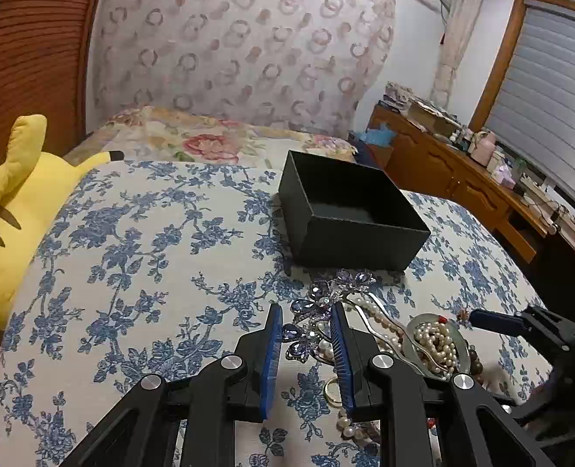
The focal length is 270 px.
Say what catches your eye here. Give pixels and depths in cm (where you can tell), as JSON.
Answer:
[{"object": "wooden dresser", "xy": [460, 175], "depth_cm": 132.7}, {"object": "yellow plush toy", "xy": [4, 245]}, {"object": "gold ring", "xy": [332, 390]}, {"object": "purple flower hair comb", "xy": [314, 318], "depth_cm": 13.6}, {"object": "blue-flowered cloth", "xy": [134, 253], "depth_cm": 20.3}]

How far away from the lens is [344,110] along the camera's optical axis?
2072mm

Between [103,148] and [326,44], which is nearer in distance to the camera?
[103,148]

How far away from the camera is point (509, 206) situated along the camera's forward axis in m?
1.016

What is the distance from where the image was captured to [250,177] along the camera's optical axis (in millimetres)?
343

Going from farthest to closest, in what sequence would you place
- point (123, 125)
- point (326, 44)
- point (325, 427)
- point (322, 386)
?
point (326, 44) → point (123, 125) → point (322, 386) → point (325, 427)

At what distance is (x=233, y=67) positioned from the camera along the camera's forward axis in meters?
1.697

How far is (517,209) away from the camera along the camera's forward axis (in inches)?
37.98

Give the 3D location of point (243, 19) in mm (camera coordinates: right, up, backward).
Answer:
(-350, 1554, -1460)

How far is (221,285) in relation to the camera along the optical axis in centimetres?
20.4

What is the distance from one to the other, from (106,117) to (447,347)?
7.869ft

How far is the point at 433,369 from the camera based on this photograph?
167 millimetres

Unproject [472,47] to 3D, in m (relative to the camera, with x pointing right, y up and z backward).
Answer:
(1.480, 1.576, -1.400)

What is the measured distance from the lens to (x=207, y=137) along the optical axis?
1.134 metres

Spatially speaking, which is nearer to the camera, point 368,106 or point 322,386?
point 322,386

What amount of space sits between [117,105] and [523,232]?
279.7cm

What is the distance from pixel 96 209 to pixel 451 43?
2.529m

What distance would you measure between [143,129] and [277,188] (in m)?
0.997
